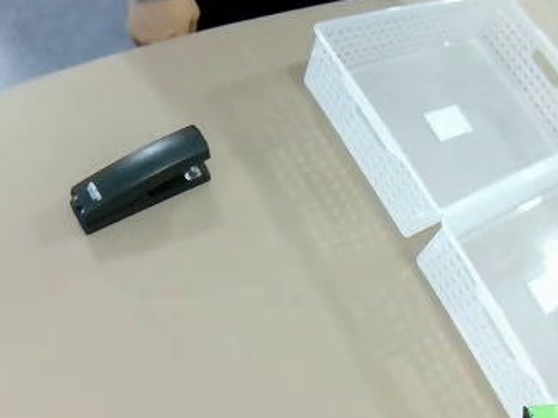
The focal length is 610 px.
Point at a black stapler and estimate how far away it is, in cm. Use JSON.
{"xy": [166, 167], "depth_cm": 46.7}
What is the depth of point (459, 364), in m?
0.531
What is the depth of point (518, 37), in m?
0.663
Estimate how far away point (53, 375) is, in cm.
42.8
